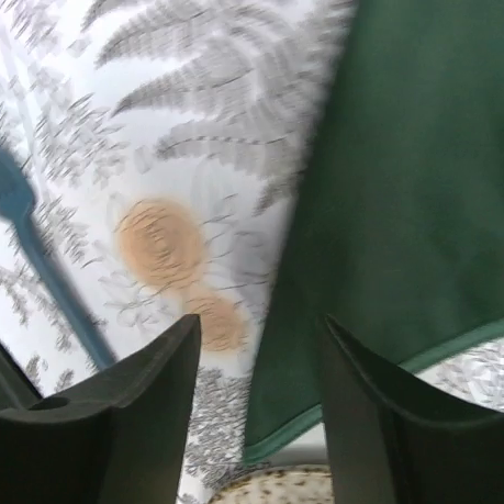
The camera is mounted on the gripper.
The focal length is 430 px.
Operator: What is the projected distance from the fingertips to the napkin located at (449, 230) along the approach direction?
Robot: ~26 mm
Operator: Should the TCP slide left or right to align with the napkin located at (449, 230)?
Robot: Right
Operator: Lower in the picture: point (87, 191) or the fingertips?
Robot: The fingertips
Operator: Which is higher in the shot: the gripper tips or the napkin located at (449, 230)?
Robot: The napkin located at (449, 230)
